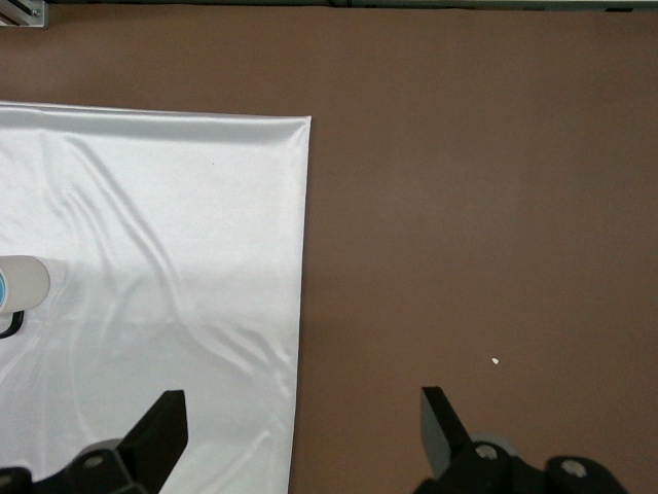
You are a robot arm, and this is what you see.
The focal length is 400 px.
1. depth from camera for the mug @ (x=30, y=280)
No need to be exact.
60 cm
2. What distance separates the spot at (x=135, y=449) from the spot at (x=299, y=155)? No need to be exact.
53 cm
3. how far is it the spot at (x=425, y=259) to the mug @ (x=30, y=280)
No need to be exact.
60 cm
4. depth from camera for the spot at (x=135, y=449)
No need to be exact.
11 cm
